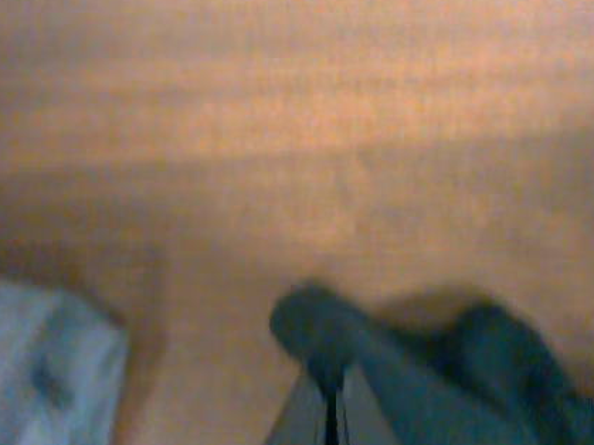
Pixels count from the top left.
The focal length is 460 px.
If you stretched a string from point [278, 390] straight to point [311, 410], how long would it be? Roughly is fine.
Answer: ~17 centimeters
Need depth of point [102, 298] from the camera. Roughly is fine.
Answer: ~26 centimeters
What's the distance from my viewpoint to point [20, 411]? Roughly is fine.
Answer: ~19 centimeters
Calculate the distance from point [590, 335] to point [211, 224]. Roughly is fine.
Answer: ~21 centimeters
